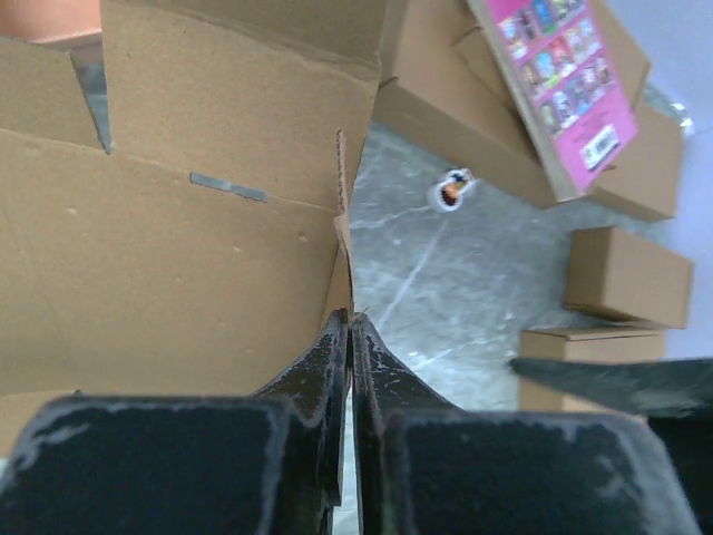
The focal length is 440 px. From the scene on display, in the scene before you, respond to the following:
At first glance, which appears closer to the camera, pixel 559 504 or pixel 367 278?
pixel 559 504

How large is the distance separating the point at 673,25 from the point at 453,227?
400mm

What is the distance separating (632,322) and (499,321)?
192 millimetres

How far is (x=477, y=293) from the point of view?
0.458 metres

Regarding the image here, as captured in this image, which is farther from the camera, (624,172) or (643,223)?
(643,223)

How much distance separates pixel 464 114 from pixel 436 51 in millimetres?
56

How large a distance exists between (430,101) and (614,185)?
0.299 meters

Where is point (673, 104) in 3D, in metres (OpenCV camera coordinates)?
(0.480, -0.251, 0.651)

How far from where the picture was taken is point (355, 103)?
23.8 cm

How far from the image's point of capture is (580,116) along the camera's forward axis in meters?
0.383

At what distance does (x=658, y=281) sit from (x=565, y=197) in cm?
24.5

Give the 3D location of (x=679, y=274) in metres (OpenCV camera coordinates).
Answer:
(0.411, 0.005, 0.548)

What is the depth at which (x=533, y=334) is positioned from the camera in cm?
47.3

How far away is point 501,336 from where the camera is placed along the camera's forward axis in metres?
0.474

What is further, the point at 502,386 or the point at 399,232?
the point at 502,386

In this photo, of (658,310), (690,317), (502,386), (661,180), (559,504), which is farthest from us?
(690,317)

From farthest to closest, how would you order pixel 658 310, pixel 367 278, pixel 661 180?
pixel 661 180 → pixel 658 310 → pixel 367 278

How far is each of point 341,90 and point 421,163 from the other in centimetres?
20.7

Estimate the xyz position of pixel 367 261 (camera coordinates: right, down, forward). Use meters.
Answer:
(0.011, -0.008, 0.396)

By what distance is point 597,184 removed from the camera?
502mm

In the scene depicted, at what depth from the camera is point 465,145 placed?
0.405m

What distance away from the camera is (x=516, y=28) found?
0.345m

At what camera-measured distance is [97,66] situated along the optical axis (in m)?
0.298
